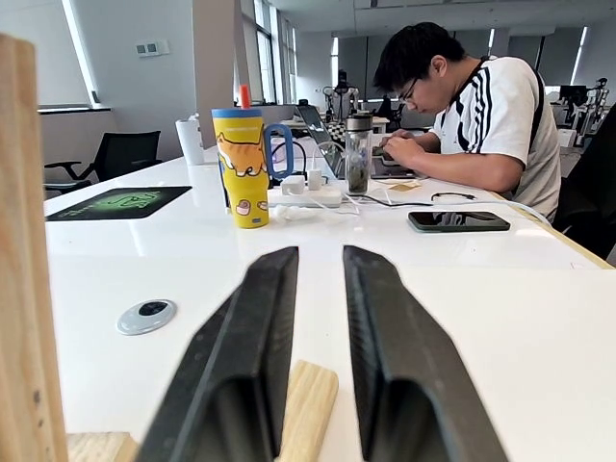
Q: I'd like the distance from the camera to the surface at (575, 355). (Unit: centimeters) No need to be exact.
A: 25 cm
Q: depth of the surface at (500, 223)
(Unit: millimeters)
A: 505 mm
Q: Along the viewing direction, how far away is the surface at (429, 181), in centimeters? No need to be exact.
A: 82 cm
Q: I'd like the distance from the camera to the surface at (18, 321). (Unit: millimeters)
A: 105 mm
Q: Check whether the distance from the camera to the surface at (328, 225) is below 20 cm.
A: No
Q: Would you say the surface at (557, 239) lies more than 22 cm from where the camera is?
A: Yes
